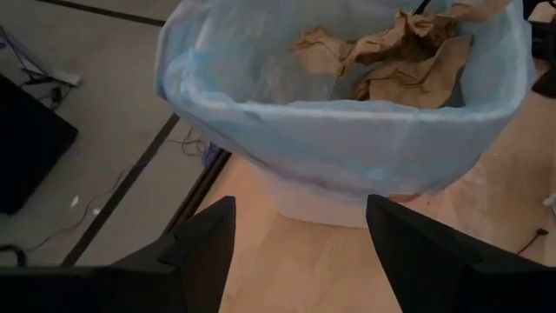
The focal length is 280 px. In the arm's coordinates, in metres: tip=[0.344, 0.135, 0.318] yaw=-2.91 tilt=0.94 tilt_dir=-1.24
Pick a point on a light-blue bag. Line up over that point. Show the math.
Light-blue bag: pixel (348, 130)
Going straight down, the gripper lands at: (321, 303)
Error right in the image ≈ 0.026 m
Error up in the image ≈ 0.064 m
Image right, in the arm's axes = (cos(yaw), sin(yaw)) = (cos(-2.91), sin(-2.91)) = (-0.973, -0.230)
Image up, in the arm's axes = (-sin(yaw), cos(yaw)) = (0.230, -0.973)
Move = error right × image right + error up × image up = 0.026 × (-0.973, -0.230) + 0.064 × (0.230, -0.973) = (-0.011, -0.068) m
Goal = tip + move = (0.344, 0.135) + (-0.011, -0.068) = (0.333, 0.067) m
Length of the move = √((-0.011)² + (-0.068)²) = 0.069 m
Already lined up (within 0.02 m)? 0.069 ≥ 0.02, so no
